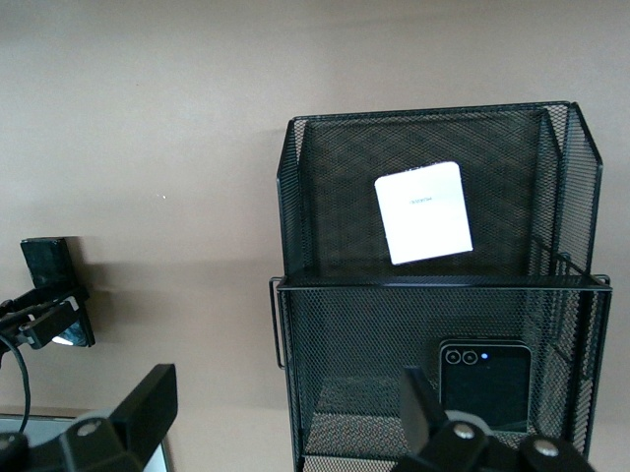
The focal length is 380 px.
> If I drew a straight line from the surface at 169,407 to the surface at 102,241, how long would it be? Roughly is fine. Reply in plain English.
The distance is about 43 centimetres.
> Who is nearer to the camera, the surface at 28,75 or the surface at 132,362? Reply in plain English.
The surface at 28,75.
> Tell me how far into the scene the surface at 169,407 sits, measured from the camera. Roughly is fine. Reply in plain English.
It's roughly 14 centimetres from the lens.
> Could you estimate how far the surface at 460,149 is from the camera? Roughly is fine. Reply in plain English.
It's about 40 centimetres away.
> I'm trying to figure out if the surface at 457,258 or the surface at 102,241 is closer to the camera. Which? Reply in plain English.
I'd say the surface at 457,258.
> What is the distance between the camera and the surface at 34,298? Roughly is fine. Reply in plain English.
48 centimetres.
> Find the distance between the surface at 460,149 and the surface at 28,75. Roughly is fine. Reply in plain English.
Roughly 52 centimetres.
